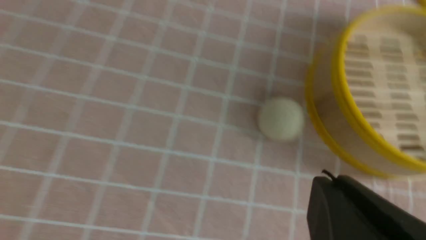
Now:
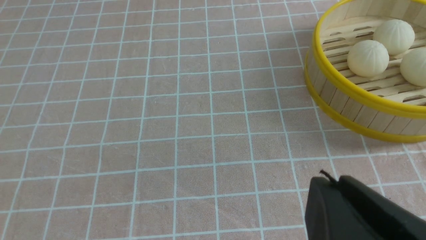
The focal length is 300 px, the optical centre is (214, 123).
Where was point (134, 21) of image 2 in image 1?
out of view
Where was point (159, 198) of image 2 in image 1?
[82, 177]
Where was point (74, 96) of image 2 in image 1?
out of view
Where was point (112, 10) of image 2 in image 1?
out of view
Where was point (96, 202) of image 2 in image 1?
out of view
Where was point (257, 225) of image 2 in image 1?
[191, 233]
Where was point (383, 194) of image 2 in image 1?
hidden
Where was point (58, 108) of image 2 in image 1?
out of view
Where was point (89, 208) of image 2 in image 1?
out of view
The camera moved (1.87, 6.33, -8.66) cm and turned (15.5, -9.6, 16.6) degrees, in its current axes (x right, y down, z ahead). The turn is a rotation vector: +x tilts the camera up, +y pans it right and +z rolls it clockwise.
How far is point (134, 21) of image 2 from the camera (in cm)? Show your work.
Same point in image 1: out of view, so can't triangulate
Estimated depth: about 54.0 cm
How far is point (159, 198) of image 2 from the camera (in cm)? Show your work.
Same point in image 1: (82, 177)
Lens distortion: small
With the camera's turn undone = (82, 177) rotated by (-15.5, 9.6, -16.6) degrees = (161, 292)
Parallax in y = 292 - 198 = 94 px
Pixels from centre = 292 - 123 = 169 px
Depth = (focal length * move down - pixels from centre * move ahead) / parallax = (300 * 6.33 - 169 * (-8.66)) / 94 = (1899 - (-1463.54)) / 94 = 3362.54 / 94 = 35.8 cm
